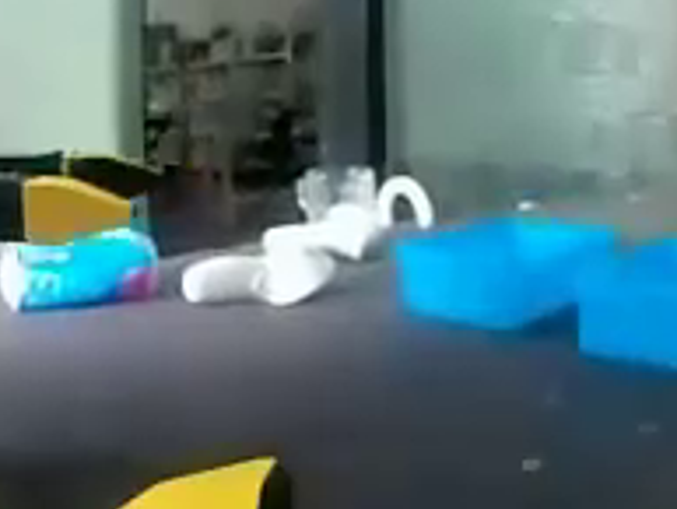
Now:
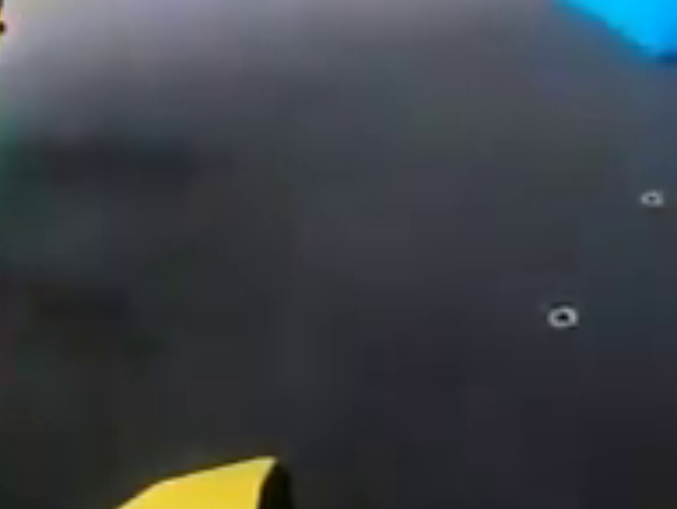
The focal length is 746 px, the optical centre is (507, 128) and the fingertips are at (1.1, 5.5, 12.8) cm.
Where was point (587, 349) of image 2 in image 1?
[549, 475]
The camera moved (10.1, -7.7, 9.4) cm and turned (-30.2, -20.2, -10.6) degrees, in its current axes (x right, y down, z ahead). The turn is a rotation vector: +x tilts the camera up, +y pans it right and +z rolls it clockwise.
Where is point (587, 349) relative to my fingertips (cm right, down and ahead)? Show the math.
Same point in image 1: (549, 475)
Lens distortion: too large to triangulate
Depth by eye ≈ 24.2 cm
Right of the camera ≈ 2.7 cm
Down from the camera ≈ 7.4 cm
Offset = (right, down, depth) - fingertips = (2.7, 7.4, 24.2) - (1.1, 5.5, 12.8) = (1.6, 1.9, 11.4) cm
Between the fingers? no
